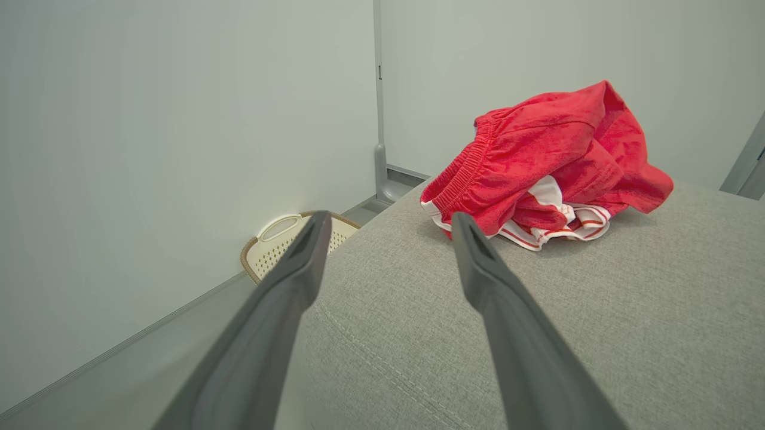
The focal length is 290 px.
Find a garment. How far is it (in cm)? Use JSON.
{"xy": [544, 161], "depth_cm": 26.8}
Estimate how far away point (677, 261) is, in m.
0.265
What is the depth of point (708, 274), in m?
0.249
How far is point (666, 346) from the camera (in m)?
0.203
